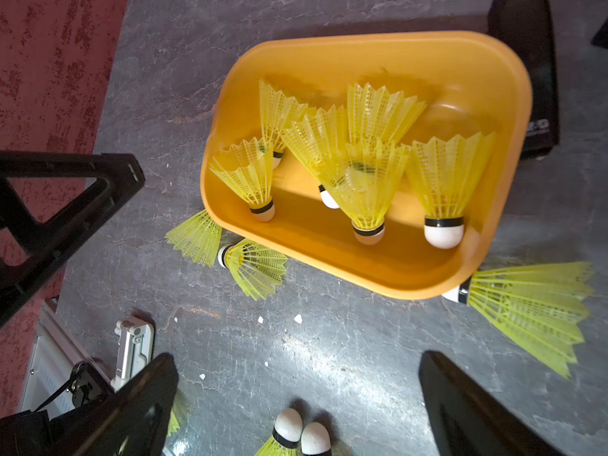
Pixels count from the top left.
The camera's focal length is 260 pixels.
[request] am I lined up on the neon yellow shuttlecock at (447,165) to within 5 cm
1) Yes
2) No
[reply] 2
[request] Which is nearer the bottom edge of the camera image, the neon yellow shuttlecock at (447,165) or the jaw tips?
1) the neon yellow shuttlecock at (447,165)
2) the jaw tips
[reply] 2
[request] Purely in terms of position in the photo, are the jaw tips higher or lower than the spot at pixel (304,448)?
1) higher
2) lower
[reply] 1
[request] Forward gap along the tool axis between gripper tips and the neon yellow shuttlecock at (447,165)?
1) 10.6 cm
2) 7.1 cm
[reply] 1
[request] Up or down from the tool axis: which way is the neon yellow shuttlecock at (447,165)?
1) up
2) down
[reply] 1
